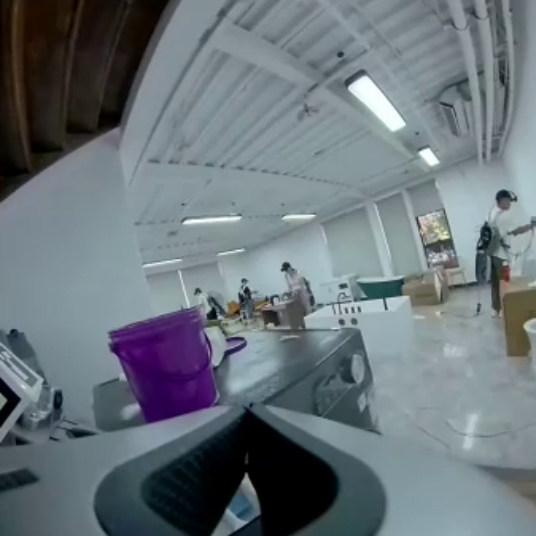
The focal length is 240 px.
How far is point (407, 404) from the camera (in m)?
1.74
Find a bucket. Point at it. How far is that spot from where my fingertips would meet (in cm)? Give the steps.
Where the fingertips would meet: at (240, 403), depth ≈ 10.7 cm
Bucket: at (163, 353), depth ≈ 32.9 cm
Forward = object depth - fingertip depth = 32.9 - 10.7 = 22.2 cm
Right of the fingertips ≈ -12.7 cm
Down from the fingertips ≈ 3.9 cm
Distance = √(forward² + right² + down²) = √(22.2² + (-12.7)² + 3.9²) = 25.9 cm
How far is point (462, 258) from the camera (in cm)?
382.9
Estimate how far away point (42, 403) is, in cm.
16.7
